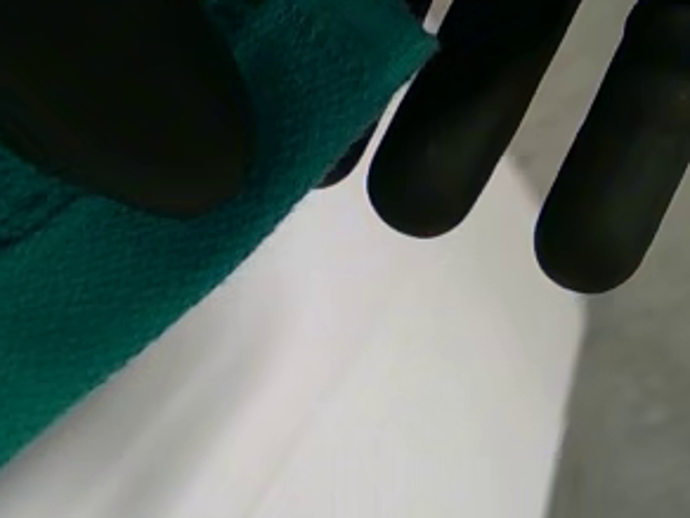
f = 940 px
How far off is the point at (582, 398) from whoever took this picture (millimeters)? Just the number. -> 687
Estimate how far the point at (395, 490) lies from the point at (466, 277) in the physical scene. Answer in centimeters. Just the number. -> 16.5
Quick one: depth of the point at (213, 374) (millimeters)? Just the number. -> 272
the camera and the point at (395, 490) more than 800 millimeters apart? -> No
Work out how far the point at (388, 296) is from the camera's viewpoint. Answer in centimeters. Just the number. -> 38.7
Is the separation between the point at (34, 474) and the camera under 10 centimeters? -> No
